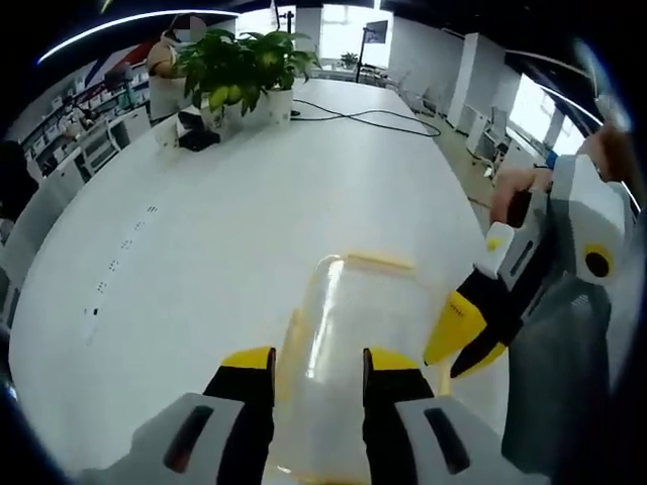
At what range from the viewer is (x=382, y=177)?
1.240 ft

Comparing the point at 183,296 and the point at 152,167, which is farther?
the point at 152,167

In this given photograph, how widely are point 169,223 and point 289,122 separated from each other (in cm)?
43.5

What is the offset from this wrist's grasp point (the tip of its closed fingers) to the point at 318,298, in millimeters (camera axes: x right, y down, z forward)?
(2, 0, 100)

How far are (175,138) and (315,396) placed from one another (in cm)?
63.8

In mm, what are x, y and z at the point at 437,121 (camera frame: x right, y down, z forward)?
(2552, -2807, 3496)

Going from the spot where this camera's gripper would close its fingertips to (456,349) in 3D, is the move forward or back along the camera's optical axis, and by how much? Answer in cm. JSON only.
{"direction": "back", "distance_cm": 2.6}

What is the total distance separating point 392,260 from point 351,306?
8.6 centimetres

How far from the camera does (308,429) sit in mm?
141

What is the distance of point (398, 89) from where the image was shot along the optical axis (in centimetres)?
235.0

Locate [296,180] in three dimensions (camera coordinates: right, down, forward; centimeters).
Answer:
(-3.9, -12.0, 35.0)

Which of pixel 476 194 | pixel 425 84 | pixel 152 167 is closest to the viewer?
pixel 152 167

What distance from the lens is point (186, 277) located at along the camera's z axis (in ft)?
0.740

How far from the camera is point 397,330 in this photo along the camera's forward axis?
205 mm

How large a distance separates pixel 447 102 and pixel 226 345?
5485mm

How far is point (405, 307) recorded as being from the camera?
0.222 m

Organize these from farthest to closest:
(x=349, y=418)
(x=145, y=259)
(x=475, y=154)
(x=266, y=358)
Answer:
(x=475, y=154) → (x=145, y=259) → (x=349, y=418) → (x=266, y=358)

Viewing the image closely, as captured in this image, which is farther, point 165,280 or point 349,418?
point 165,280

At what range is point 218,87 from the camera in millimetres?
336

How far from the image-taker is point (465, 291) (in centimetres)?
10.7

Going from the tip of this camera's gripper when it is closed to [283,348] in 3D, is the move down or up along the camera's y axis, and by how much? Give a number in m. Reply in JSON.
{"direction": "down", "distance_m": 0.043}

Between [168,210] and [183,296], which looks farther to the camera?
[168,210]

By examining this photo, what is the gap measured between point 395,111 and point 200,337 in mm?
998

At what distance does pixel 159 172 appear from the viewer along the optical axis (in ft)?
1.227

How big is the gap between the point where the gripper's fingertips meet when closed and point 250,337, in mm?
101

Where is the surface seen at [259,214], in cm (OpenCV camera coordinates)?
(-8.7, -5.2, 29.5)

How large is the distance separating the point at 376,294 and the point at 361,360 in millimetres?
77
